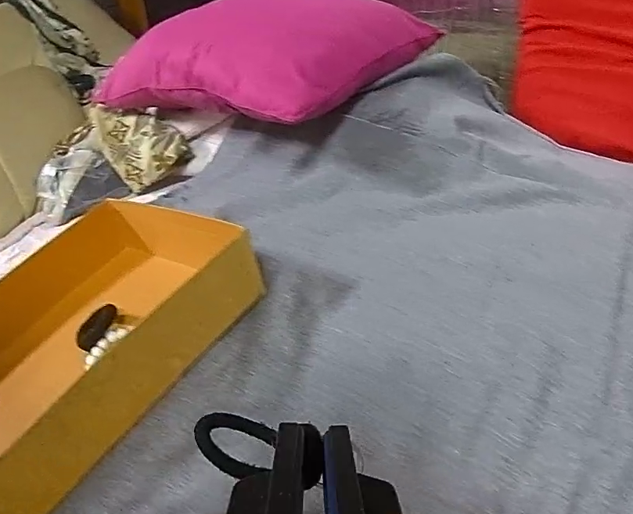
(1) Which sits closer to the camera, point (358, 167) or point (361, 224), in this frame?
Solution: point (361, 224)
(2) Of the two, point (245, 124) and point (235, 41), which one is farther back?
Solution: point (245, 124)
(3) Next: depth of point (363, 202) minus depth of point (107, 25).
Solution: -0.422 m
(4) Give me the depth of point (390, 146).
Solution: 0.550 m
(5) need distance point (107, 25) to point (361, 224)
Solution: 0.847 m
